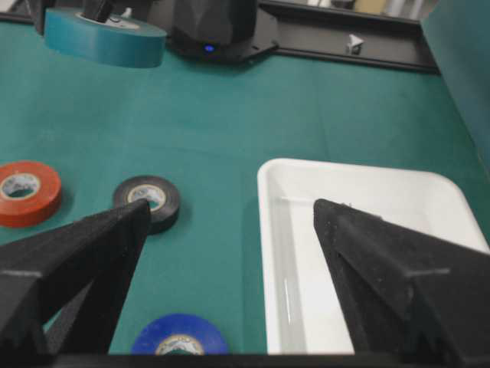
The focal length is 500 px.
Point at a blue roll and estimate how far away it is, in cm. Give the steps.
Pixel: (176, 333)
Edges: (139, 334), (220, 334)
Size in the image = 220 − 139 = 81 px
Physical size ≈ 6.2 cm
Distance = focal length × physical size / size in the image = 500 × 6.2 / 81 = 38.3 cm
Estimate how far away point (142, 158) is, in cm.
55.1
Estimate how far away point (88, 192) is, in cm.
50.1
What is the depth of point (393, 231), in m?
0.112
